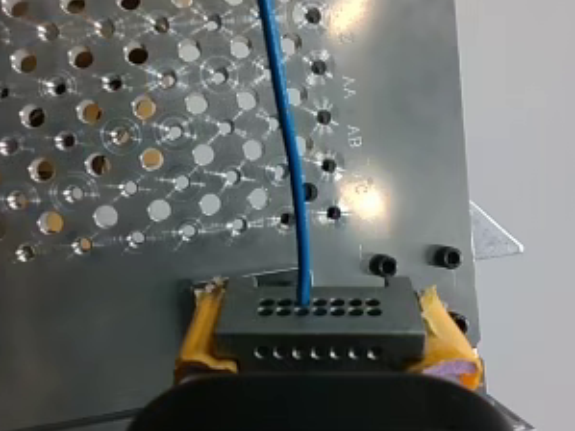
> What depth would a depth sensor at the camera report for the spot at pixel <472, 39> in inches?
10.3in
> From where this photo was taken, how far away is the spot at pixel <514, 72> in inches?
10.6in
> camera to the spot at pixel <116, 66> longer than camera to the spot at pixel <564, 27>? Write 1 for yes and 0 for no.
0
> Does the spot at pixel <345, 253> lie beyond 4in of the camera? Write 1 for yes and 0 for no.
1
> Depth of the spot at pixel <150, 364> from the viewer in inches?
9.2in
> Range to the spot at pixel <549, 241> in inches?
11.0in
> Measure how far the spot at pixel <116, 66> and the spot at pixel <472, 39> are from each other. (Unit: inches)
6.1in
